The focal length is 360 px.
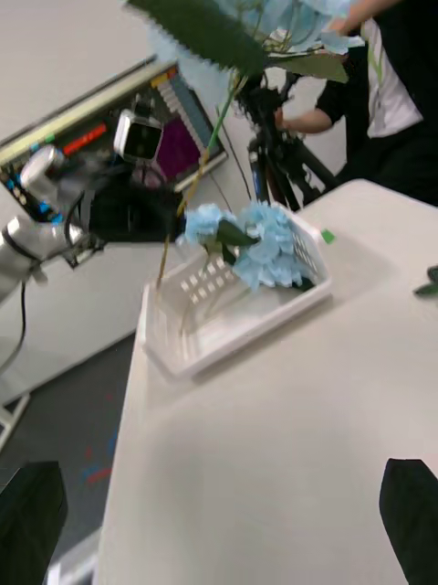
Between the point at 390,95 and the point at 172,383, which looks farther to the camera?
the point at 390,95

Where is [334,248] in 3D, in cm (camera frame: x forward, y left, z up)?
(76.4, -25.6, 9.7)

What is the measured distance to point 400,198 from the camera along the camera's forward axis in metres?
0.773

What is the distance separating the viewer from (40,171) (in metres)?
0.489

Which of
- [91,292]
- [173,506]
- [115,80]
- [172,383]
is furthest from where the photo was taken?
[91,292]

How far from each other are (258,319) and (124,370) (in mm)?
1928

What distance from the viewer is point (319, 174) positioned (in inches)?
41.54

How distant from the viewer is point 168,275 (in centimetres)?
83.7

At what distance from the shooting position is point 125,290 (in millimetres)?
2580

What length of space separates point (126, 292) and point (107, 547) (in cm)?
218.8

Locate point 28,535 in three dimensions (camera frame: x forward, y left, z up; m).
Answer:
(0.082, 0.043, -0.056)

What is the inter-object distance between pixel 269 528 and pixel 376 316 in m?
0.330

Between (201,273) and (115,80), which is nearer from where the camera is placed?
(201,273)

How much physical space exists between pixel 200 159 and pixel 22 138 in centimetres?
99.1

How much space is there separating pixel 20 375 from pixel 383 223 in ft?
9.649

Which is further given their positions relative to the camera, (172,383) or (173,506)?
(172,383)

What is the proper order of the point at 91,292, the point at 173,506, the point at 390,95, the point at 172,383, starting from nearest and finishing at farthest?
1. the point at 173,506
2. the point at 172,383
3. the point at 390,95
4. the point at 91,292

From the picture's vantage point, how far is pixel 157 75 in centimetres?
188.6

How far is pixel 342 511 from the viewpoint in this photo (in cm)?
36.4

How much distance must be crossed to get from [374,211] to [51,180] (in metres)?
0.648

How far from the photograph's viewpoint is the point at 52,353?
2776mm

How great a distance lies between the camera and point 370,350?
0.504 meters

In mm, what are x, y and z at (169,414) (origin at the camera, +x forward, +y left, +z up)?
(635, 80, -214)
